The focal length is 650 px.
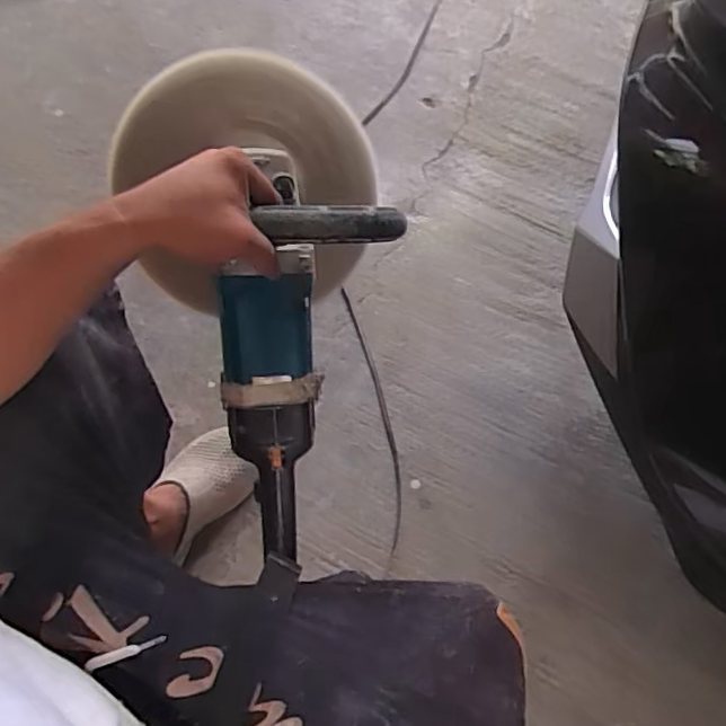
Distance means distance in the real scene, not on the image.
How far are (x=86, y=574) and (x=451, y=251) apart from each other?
2.589 ft

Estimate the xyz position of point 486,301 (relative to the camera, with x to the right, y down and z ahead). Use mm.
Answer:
(200, -100, 1050)

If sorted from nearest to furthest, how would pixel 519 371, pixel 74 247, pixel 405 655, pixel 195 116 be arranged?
pixel 74 247
pixel 405 655
pixel 195 116
pixel 519 371

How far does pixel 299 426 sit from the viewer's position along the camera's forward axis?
58.6 cm

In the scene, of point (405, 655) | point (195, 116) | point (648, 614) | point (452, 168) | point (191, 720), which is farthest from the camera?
point (452, 168)

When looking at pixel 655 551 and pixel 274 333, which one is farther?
pixel 655 551

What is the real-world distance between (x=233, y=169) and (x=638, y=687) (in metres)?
0.767

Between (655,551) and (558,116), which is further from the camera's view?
(558,116)

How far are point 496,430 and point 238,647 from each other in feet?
1.849

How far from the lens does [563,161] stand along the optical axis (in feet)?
3.797

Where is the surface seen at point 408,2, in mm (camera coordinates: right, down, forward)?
(93, -732, 1318)

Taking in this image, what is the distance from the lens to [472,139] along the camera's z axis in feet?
3.877

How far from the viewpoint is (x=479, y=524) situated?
0.898 metres

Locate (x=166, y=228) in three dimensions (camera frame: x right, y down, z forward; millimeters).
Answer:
(-131, -90, 431)

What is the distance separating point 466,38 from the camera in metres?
1.279

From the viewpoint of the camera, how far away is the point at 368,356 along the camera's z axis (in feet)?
3.311

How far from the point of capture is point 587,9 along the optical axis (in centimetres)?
131.0

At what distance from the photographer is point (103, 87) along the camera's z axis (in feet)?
4.088

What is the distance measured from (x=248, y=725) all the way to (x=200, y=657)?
0.059 metres

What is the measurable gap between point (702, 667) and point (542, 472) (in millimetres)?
298

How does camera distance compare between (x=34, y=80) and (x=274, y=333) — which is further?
(x=34, y=80)

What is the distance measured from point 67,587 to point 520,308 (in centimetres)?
78.2

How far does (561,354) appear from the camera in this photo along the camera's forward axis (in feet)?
3.266
